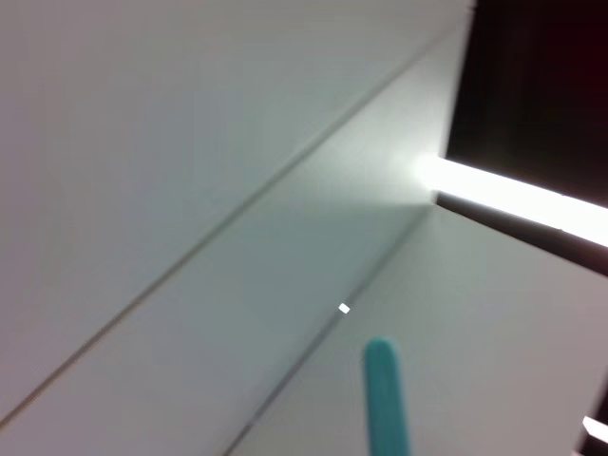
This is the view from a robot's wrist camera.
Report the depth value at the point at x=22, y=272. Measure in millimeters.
about 381 millimeters

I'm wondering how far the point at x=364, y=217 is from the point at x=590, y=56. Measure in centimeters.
about 203.6 centimeters

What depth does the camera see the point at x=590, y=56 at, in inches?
about 94.2 inches

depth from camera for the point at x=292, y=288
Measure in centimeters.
about 73.3 centimeters

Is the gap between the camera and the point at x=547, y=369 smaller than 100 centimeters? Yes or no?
yes

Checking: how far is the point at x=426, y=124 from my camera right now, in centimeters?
about 87.9 centimeters

